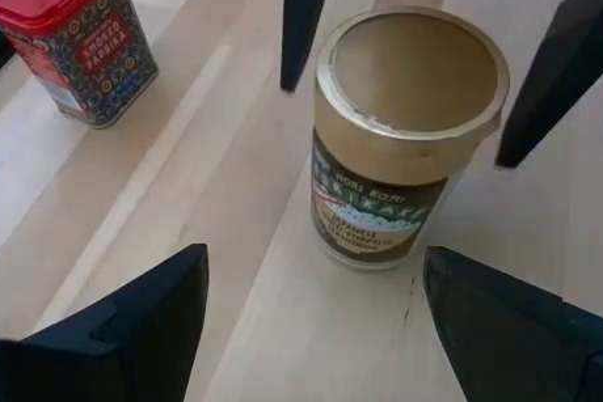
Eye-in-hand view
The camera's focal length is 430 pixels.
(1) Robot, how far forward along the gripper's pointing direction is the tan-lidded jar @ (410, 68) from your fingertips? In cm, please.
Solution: About 4 cm.
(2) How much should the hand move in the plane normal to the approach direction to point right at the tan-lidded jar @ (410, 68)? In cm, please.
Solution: Right by 3 cm; up by 5 cm.
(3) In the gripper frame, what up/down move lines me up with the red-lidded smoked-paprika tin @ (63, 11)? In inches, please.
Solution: Up by 3 in.
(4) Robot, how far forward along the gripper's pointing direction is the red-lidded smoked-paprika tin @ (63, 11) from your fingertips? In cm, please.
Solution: About 14 cm.
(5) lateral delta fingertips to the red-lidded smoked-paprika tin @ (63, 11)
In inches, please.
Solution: Left by 4 in.
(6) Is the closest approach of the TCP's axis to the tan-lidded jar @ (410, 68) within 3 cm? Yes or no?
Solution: No.
